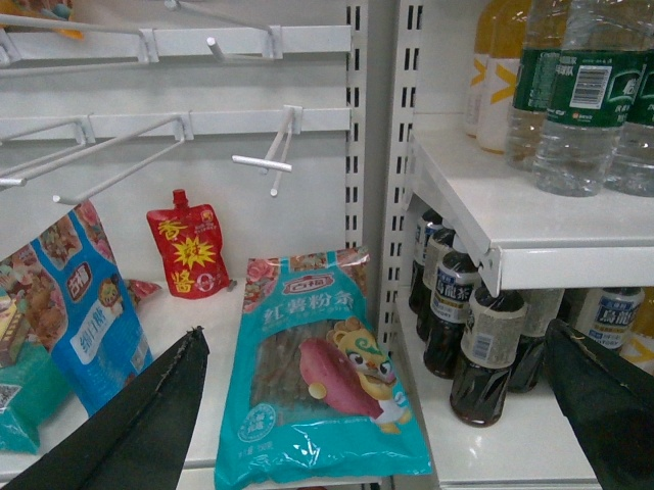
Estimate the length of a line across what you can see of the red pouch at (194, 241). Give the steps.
Actual span ≈ 9.4 cm
Edges: (160, 252), (221, 233)
Span in pixels = √((221 − 160)² + (252 − 233)²) = 64 px
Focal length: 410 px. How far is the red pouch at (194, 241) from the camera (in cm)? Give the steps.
Depth = focal length × actual span / span in pixels = 410 × 9.4 / 64 = 60.2 cm
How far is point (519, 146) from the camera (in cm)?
41.8
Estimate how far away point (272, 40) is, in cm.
49.9
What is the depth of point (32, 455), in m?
0.403
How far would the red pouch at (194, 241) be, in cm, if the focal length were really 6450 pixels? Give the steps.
Depth = focal length × actual span / span in pixels = 6450 × 9.4 / 64 = 947.3 cm
